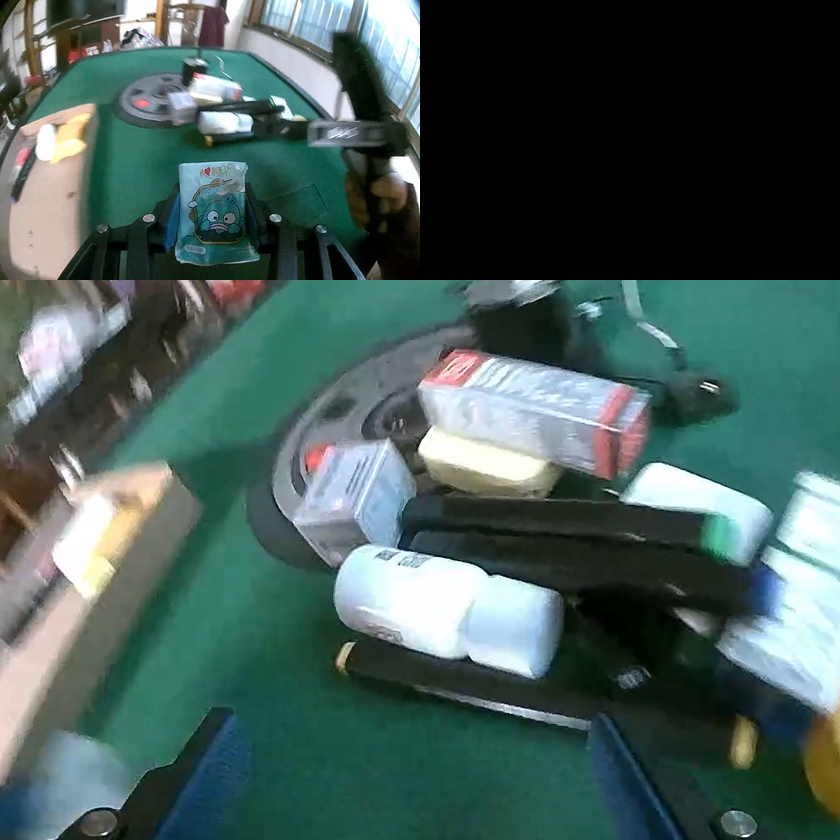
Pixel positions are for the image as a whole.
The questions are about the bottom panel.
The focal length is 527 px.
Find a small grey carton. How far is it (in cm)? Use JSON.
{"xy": [357, 499], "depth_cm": 23.1}
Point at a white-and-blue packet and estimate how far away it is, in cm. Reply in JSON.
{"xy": [816, 592], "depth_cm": 11.4}
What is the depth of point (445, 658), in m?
0.190
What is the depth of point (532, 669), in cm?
17.3
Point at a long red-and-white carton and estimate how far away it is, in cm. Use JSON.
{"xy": [536, 413], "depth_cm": 20.0}
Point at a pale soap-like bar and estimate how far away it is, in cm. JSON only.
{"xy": [484, 460], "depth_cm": 23.0}
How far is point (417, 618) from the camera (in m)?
0.190
